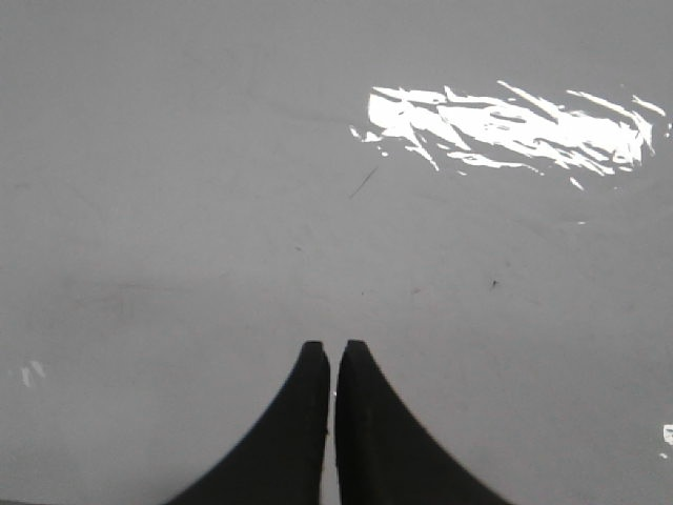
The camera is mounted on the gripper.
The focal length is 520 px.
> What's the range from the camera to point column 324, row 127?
The depth is 21.1 cm.
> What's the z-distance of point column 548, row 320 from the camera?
Its depth is about 20.4 cm.
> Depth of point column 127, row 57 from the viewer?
That's 20.8 cm.
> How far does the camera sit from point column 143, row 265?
Roughly 19.5 cm from the viewpoint.
